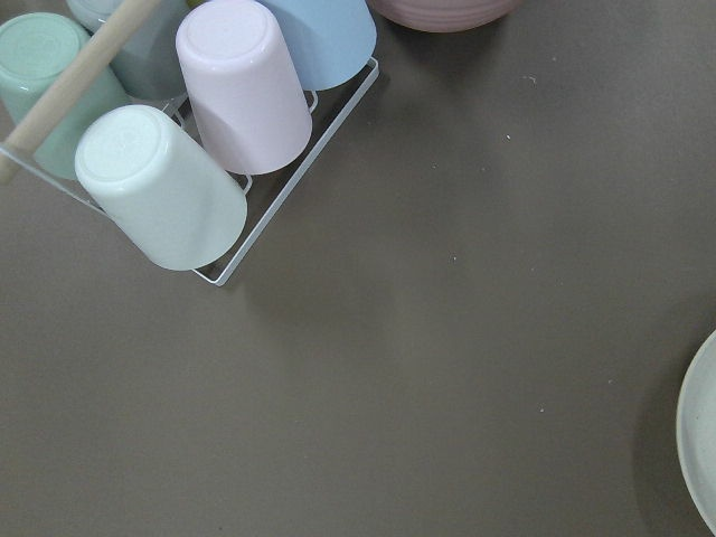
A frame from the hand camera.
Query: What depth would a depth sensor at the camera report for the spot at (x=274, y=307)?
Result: 41.1cm
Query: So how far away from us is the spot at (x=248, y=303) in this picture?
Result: 41.3cm
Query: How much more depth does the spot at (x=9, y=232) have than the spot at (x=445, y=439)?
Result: 5.7cm
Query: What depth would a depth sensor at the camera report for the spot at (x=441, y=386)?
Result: 39.0cm
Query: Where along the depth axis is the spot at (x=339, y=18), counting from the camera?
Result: 31.6cm
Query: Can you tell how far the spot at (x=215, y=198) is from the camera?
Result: 30.7cm
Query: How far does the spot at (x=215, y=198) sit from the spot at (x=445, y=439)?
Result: 23.5cm
